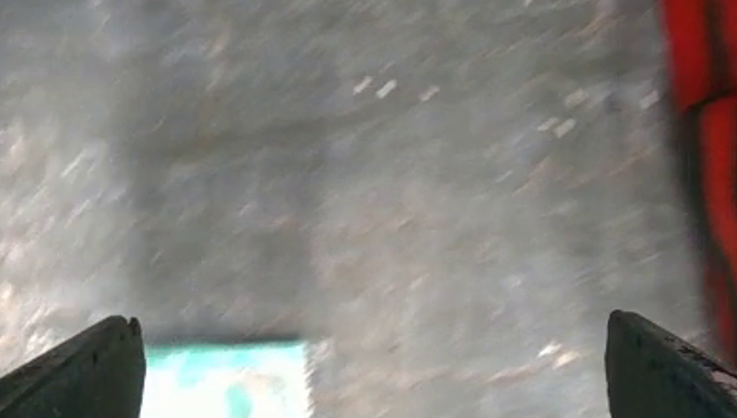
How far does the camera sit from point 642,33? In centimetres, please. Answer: about 26.9 centimetres
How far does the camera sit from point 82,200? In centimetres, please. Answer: about 23.8 centimetres
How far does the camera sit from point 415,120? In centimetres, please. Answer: about 25.6 centimetres
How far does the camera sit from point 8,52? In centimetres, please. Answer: about 22.8 centimetres
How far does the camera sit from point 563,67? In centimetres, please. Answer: about 26.5 centimetres
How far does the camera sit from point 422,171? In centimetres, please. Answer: about 25.9 centimetres
